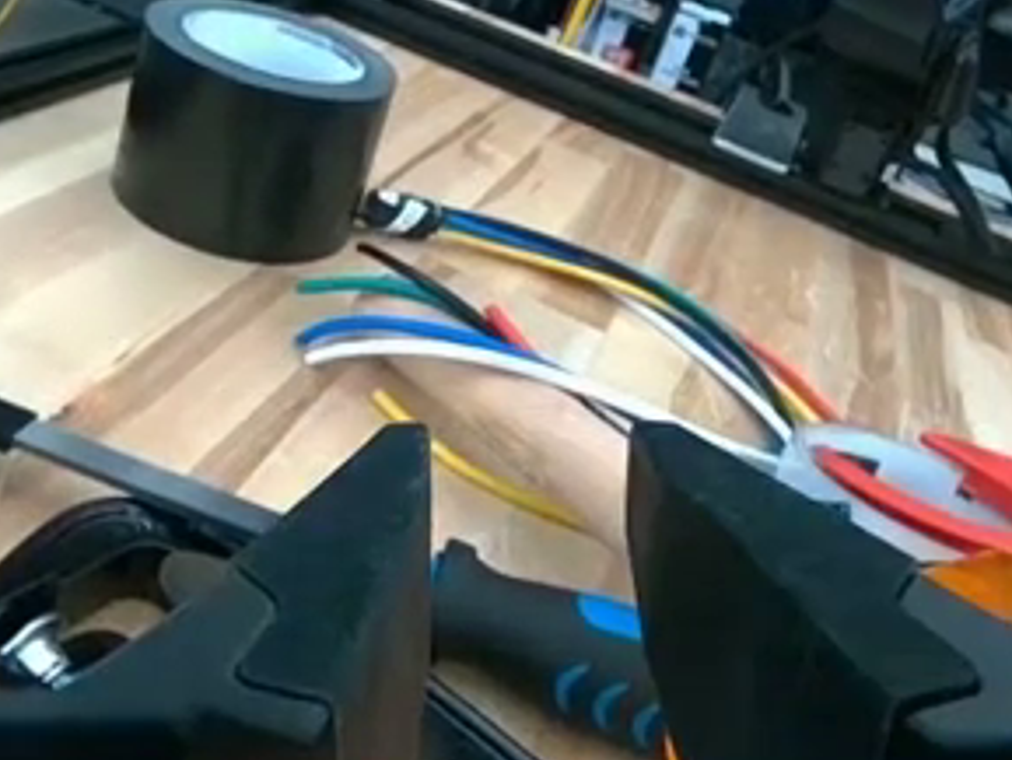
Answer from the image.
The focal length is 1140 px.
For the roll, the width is 9.8 cm.
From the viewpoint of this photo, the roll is 42.2 cm away.
